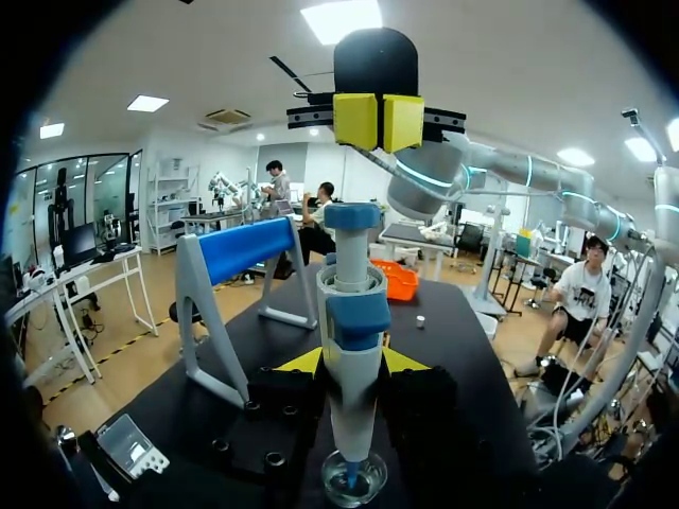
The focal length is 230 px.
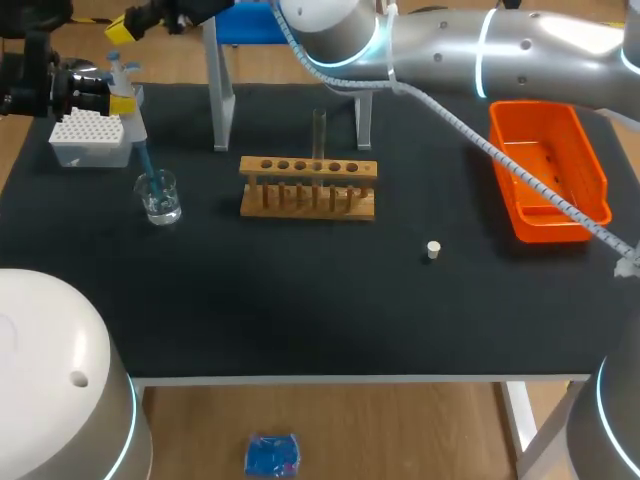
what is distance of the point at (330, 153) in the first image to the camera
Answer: 534.4 cm
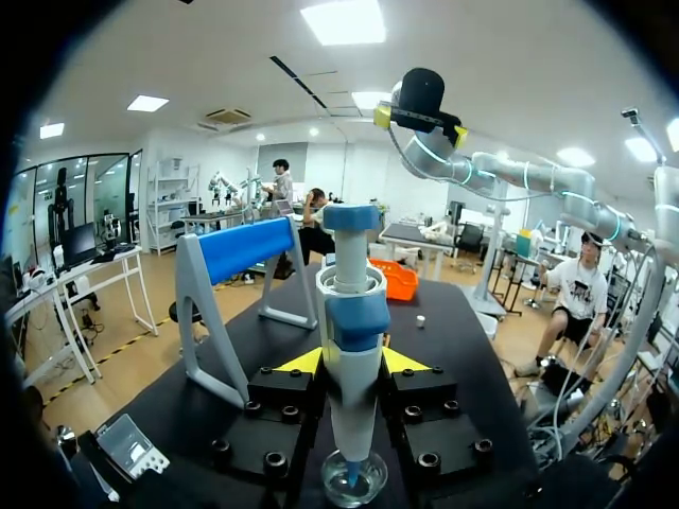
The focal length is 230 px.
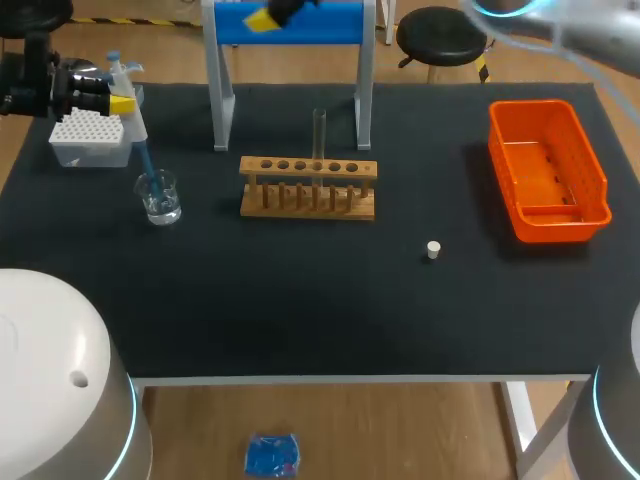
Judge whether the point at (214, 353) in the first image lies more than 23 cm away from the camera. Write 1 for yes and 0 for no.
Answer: 1
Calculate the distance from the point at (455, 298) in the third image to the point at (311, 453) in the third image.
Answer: 74.4 cm
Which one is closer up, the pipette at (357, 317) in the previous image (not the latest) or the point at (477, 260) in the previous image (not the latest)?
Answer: the pipette at (357, 317) in the previous image (not the latest)
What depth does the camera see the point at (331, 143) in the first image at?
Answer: 526.5 cm
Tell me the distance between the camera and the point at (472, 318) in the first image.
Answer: 65.4 cm
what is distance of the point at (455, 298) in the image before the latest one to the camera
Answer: 79.9 cm
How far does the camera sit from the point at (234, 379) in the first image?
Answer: 25.9 cm
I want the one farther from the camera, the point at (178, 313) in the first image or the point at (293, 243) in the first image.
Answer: the point at (293, 243) in the first image
